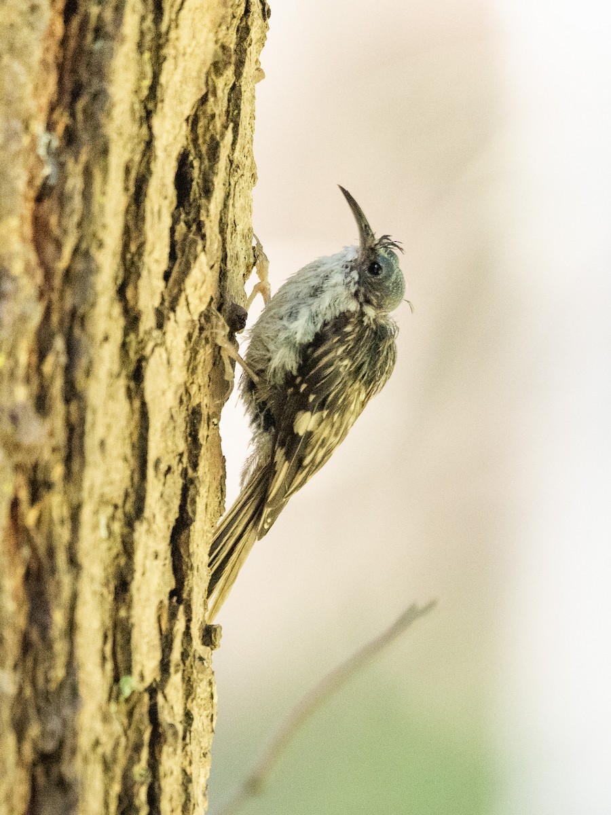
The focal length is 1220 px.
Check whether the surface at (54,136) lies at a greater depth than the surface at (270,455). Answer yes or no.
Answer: No
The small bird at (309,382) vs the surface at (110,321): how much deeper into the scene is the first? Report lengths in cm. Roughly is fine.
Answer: Approximately 11cm
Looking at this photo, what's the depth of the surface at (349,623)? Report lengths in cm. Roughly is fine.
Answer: Approximately 43cm
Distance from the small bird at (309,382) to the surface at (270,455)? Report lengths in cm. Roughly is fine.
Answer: Approximately 2cm
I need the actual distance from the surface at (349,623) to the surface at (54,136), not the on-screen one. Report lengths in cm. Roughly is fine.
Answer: Approximately 26cm
